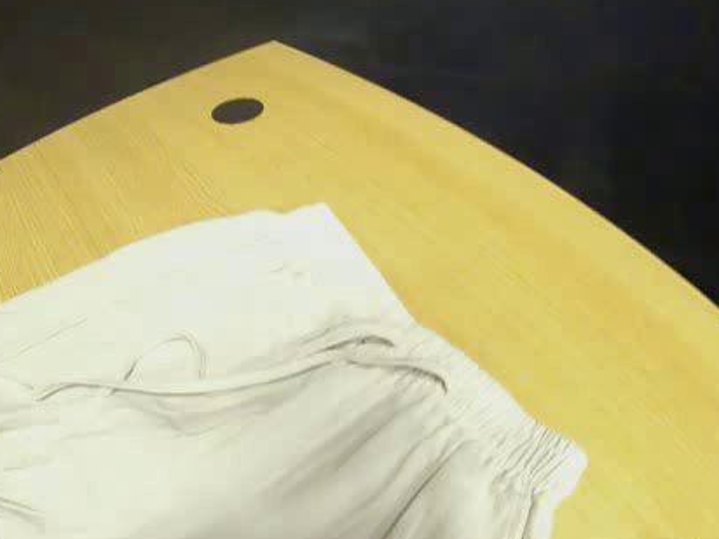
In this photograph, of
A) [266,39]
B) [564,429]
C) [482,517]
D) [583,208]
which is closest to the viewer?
[482,517]

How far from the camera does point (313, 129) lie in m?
0.530

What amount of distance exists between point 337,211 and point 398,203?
0.051 meters

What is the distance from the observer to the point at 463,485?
0.265 meters

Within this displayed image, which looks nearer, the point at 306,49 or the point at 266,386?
the point at 266,386

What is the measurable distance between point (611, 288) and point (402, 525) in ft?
0.834

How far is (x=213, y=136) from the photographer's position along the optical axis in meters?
0.524

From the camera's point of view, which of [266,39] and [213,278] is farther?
[266,39]

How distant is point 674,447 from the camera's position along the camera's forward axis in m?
0.304

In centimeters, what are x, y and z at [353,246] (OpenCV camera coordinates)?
(-0.4, -1.8, 38.8)

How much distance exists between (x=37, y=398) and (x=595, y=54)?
2.762 feet

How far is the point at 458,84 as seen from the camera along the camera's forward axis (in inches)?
31.24

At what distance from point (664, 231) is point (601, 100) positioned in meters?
0.276

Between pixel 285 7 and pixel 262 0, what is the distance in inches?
1.35

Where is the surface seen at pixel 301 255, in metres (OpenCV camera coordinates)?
(-0.040, -0.011, 0.387)

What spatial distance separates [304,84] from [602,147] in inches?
19.93

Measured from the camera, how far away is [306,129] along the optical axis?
530mm

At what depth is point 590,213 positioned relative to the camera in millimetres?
454

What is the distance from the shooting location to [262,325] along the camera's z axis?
351 mm

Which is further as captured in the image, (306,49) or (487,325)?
(306,49)

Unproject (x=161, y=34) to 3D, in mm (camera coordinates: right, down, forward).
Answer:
(-196, -304, 544)

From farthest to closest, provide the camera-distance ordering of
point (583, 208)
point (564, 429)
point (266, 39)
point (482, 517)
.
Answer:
point (266, 39)
point (583, 208)
point (564, 429)
point (482, 517)

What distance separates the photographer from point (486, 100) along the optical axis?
0.810 m
